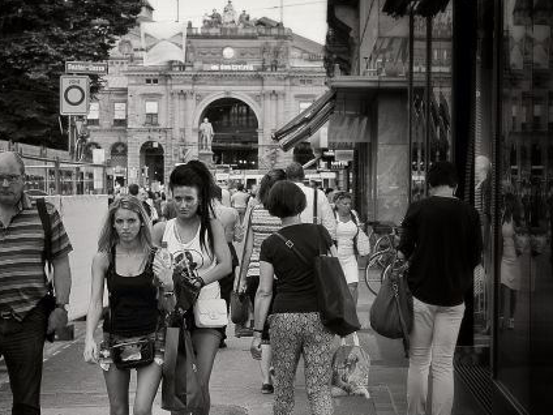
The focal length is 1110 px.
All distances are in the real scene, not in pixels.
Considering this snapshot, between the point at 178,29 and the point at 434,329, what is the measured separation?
31191mm

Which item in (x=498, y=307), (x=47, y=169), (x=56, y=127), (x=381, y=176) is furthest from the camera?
(x=56, y=127)

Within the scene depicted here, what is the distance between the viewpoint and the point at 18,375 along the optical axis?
6.28 metres

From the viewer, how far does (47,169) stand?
1306 cm

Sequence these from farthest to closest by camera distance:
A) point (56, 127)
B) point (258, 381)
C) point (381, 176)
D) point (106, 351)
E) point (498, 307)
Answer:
1. point (56, 127)
2. point (381, 176)
3. point (258, 381)
4. point (498, 307)
5. point (106, 351)

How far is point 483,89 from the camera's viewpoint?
31.5 ft

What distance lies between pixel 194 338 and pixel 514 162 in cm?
259

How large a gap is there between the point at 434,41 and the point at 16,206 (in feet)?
23.1

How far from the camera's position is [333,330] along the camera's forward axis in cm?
650

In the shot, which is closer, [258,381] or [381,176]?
[258,381]

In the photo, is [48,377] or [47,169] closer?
[48,377]

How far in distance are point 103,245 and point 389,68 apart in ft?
49.3

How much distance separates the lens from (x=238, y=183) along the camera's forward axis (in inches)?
1880

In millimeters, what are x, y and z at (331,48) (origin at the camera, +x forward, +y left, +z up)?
(49301, -2454, 7019)

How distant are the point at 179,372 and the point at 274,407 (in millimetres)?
777

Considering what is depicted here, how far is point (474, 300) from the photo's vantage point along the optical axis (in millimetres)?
10000

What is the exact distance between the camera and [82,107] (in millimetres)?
16287

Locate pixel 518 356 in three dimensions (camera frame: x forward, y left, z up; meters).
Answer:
(7.18, -1.57, -0.97)

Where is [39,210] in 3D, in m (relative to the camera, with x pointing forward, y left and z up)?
(6.44, 1.38, -0.02)

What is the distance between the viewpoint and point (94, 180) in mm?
16080

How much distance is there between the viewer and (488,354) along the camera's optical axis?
969cm

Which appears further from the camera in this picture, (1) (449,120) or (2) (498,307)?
(1) (449,120)

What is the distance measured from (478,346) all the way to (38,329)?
15.9ft
